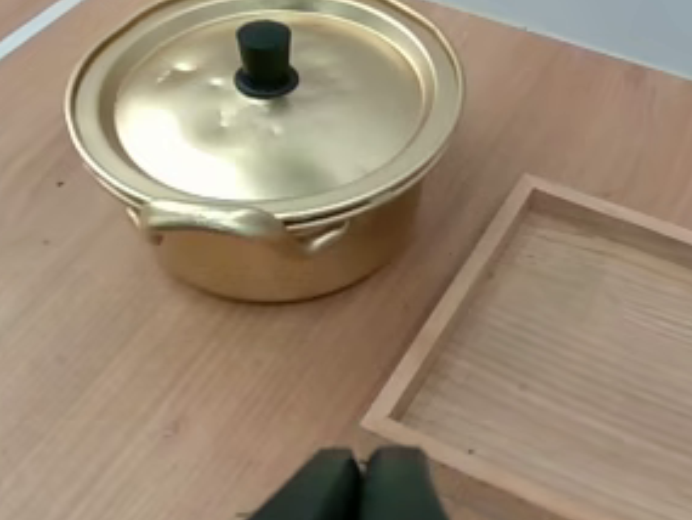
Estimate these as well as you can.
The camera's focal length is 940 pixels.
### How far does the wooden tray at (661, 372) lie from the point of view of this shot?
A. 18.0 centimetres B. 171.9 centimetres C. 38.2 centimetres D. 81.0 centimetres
C. 38.2 centimetres

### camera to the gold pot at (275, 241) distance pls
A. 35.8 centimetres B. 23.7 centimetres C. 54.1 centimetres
A. 35.8 centimetres

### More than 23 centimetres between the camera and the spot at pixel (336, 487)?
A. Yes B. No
B. No

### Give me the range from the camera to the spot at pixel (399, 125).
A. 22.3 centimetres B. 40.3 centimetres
B. 40.3 centimetres

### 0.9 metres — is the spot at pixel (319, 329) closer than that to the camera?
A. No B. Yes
B. Yes

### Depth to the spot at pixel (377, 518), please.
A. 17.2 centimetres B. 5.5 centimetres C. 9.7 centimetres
C. 9.7 centimetres

